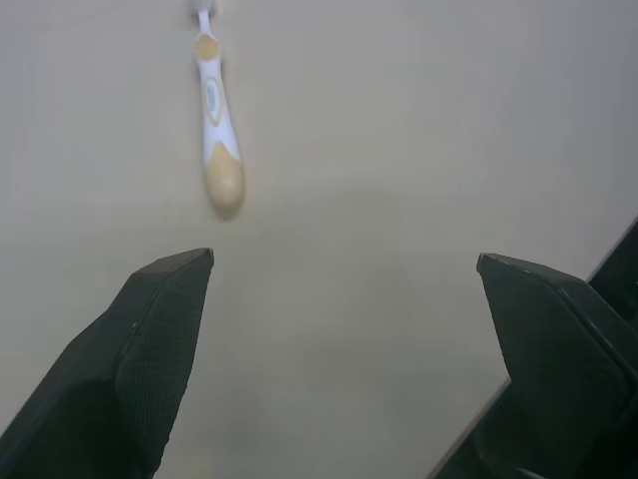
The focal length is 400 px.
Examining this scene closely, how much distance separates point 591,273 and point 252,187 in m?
0.134

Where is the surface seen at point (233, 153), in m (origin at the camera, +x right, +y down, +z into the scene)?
(-0.038, -0.039, 0.178)

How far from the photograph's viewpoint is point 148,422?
6.4 cm

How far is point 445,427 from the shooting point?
0.380 ft

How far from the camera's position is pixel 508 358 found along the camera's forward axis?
8.5 cm

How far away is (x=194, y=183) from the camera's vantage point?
0.583ft

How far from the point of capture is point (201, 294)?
9.2cm

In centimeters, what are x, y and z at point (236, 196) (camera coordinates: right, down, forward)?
(-3.5, -1.8, 16.8)

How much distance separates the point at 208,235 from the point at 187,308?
8.4 cm

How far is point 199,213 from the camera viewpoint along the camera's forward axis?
16.9 cm

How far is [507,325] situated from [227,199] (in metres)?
0.119

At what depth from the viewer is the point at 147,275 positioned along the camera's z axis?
0.243 ft

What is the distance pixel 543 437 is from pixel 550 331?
2.0 cm

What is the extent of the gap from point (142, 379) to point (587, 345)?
71mm

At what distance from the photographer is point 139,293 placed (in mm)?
68

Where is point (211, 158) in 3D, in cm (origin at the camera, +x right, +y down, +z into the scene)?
(-4.8, -3.6, 17.7)

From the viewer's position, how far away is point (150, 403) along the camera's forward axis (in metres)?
0.065
